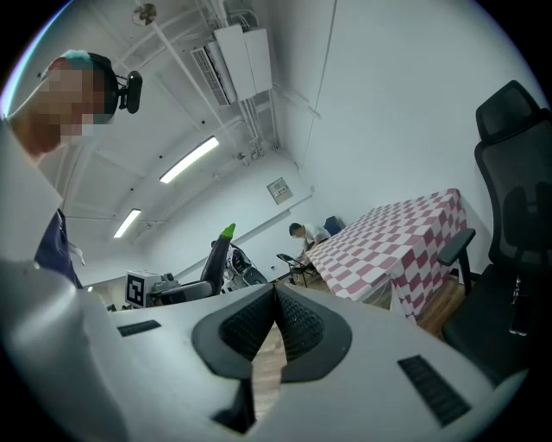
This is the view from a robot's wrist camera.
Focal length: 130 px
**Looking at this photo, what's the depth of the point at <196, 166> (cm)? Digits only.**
261.8

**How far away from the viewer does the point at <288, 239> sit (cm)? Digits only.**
317.9

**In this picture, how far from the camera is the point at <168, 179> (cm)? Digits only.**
185.5

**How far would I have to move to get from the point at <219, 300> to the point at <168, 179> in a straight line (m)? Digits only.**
2.677

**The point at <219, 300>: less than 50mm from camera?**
No

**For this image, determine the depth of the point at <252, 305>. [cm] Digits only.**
7.9

